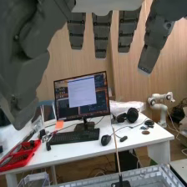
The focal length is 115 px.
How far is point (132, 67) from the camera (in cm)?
263.2
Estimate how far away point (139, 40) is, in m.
2.617
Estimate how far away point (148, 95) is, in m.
2.697
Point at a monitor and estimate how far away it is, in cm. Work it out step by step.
Pixel: (82, 96)
Edge pixels: (55, 101), (107, 96)
Size in pixels = √((107 − 55)² + (101 − 96)²) = 52 px
Actual size ≈ 52.5 cm
Depth = focal length × actual size ÷ size in pixels = 115 × 52.5 ÷ 52 = 116.1 cm
